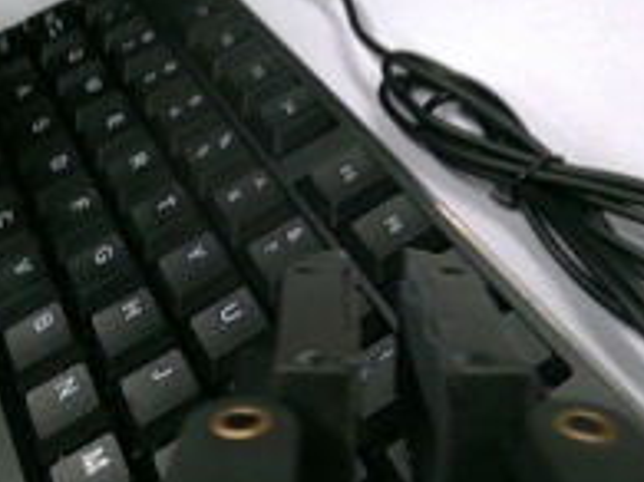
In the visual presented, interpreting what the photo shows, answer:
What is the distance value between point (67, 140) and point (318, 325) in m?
0.138

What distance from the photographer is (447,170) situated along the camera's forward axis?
0.194 m

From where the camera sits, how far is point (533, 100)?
20.5 cm

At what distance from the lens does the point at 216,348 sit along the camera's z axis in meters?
0.148

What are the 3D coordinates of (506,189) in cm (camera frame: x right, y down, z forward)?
(4.6, -1.3, 18.2)

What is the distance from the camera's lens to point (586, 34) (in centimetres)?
21.8

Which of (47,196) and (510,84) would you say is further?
(510,84)

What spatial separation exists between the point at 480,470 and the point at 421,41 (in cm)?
17.7

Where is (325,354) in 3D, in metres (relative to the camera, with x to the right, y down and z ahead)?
(0.000, 0.012, 0.078)

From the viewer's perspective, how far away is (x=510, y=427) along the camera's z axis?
74 mm

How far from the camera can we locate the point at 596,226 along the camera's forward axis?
167 mm

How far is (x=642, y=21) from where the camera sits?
21.8cm

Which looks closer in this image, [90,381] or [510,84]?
[90,381]

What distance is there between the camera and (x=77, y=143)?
199 mm

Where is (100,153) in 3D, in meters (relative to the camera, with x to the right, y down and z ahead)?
(-0.060, -0.023, 0.191)

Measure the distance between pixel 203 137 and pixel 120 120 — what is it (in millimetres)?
28

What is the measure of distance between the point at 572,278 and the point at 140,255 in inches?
4.00

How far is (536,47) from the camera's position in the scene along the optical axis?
0.218 meters

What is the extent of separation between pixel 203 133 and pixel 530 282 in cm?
9.0

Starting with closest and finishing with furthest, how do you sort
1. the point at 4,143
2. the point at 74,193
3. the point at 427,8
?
1. the point at 74,193
2. the point at 4,143
3. the point at 427,8

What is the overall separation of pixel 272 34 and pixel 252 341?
0.105 metres

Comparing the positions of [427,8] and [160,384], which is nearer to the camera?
[160,384]

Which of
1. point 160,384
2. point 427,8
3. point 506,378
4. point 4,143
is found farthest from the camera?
point 427,8
